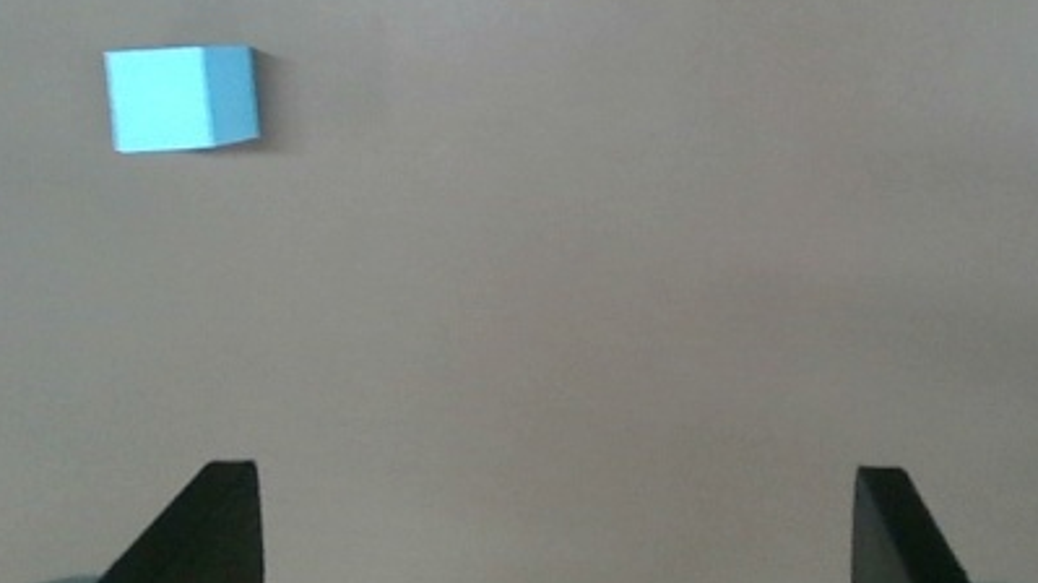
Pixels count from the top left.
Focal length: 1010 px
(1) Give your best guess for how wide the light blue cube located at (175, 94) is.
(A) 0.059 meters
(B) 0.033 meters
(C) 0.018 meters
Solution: A
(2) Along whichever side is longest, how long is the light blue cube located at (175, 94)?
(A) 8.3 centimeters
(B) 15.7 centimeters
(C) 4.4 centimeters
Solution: A
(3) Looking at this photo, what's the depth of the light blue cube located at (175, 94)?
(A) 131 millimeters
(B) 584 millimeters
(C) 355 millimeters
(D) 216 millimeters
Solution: B
